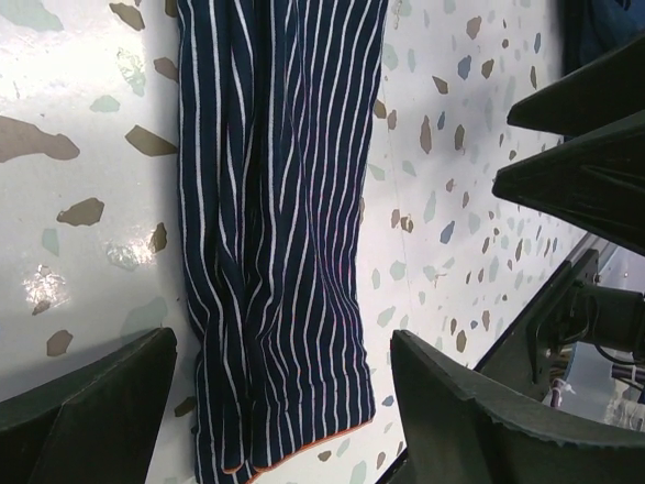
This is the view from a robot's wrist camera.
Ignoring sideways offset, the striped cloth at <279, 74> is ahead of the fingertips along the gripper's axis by 6.5 cm.
